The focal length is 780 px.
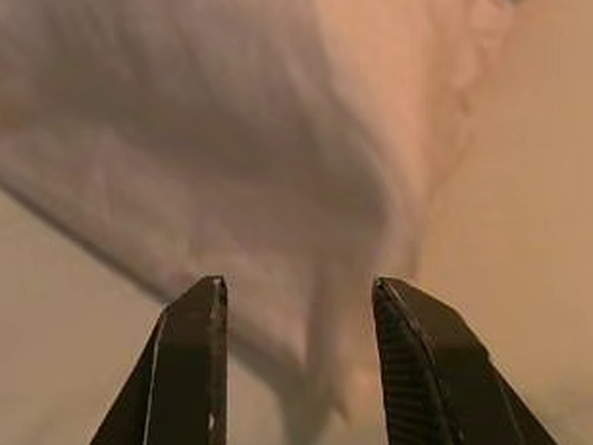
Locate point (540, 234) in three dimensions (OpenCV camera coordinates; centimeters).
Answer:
(9.8, 0.5, 32.6)

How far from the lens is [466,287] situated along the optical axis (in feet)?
1.010

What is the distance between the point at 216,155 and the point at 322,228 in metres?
0.048

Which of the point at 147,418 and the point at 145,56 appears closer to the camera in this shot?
the point at 147,418

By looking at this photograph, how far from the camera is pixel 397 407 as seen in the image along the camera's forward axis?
100 mm

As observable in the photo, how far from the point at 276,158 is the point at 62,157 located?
11.1 centimetres

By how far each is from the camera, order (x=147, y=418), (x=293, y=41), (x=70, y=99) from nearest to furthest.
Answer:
(x=147, y=418), (x=293, y=41), (x=70, y=99)

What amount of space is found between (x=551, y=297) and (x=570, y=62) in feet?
0.464

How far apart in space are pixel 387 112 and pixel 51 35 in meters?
0.135

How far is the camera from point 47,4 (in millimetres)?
283

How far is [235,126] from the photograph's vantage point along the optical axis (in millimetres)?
262

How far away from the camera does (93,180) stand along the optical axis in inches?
12.34

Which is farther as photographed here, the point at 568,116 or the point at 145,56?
the point at 568,116

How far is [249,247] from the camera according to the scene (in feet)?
0.919

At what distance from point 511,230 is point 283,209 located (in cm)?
10.9

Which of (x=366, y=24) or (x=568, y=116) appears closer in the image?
(x=366, y=24)

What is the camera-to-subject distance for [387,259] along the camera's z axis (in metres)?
0.237

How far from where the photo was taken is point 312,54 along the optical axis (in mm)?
241

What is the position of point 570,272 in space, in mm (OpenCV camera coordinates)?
(106, 20, 314)

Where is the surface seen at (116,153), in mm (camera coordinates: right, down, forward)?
(-71, -27, 305)

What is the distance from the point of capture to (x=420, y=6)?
25.6 cm

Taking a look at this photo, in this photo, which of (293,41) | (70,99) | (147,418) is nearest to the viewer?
(147,418)
